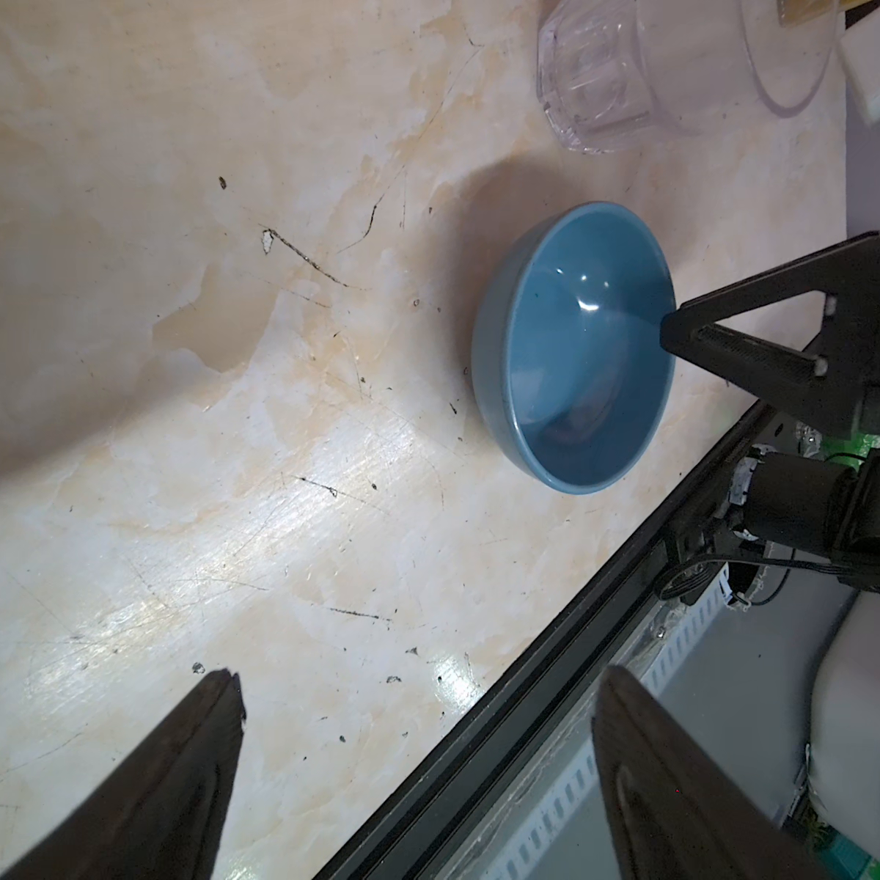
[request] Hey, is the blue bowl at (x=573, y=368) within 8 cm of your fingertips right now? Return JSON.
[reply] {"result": false}
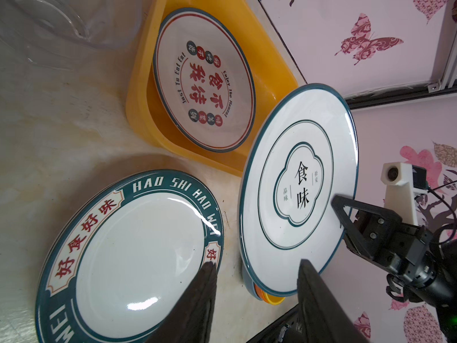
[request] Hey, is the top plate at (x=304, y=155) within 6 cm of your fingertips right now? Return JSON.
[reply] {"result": false}
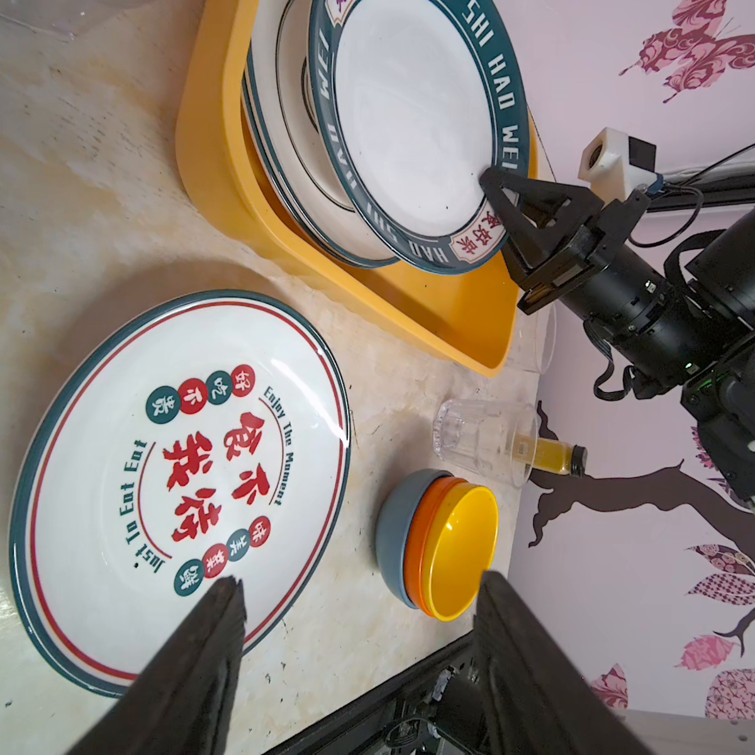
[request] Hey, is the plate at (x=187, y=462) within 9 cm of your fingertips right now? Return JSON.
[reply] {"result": false}
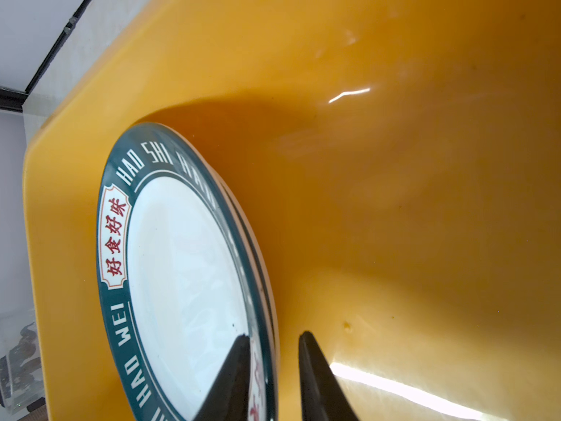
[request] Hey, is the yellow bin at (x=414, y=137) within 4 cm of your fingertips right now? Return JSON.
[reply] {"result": false}
